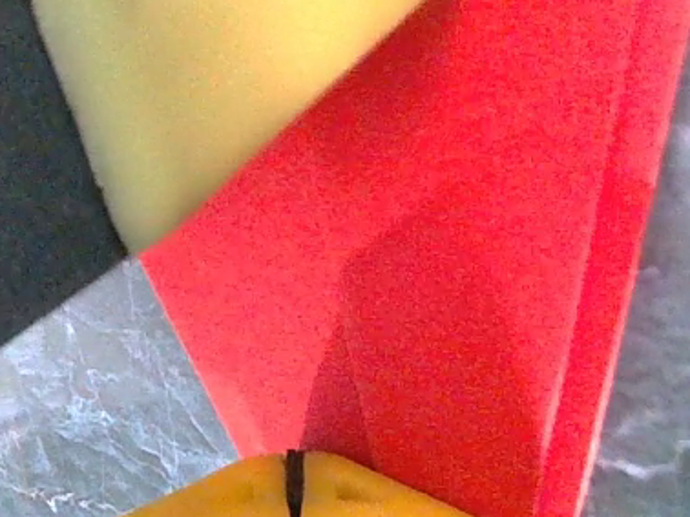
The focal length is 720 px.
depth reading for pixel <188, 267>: 10 cm
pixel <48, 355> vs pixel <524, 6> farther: pixel <48, 355>
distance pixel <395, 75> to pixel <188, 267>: 5 cm
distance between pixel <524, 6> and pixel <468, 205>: 2 cm
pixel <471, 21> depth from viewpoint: 6 cm
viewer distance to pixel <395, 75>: 7 cm
